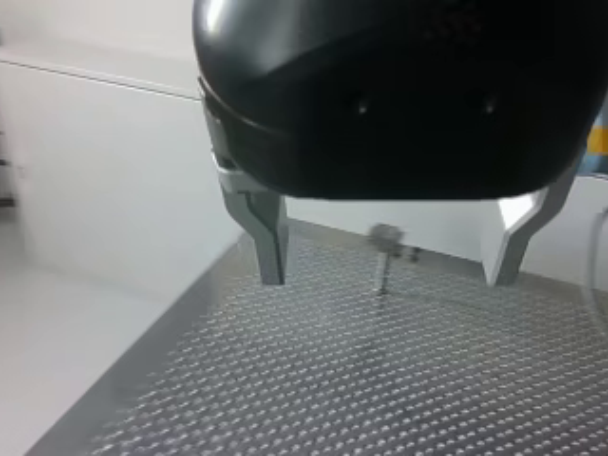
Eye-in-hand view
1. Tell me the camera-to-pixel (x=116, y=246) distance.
1.88 meters.
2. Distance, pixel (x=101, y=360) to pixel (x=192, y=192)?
0.54 meters.
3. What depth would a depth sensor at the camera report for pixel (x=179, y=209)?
1.72 meters.
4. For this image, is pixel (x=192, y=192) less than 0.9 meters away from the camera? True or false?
False.
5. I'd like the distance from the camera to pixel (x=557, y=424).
0.63 meters.
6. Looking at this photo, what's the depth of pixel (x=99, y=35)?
1.82 meters.
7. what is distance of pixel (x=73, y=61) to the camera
1.67 meters.
